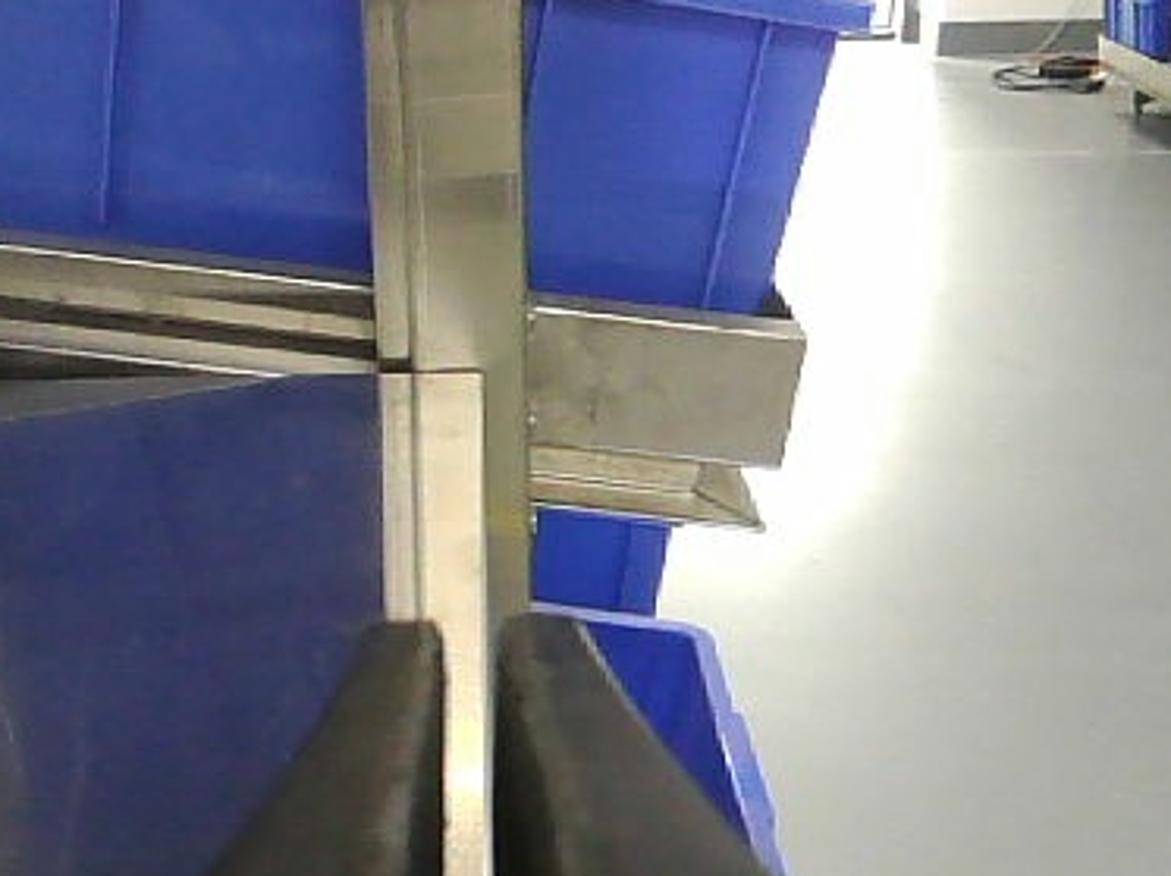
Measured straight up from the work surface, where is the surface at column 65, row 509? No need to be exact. 0 inches
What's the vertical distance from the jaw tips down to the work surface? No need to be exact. 7 inches
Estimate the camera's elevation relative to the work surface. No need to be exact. 10 inches
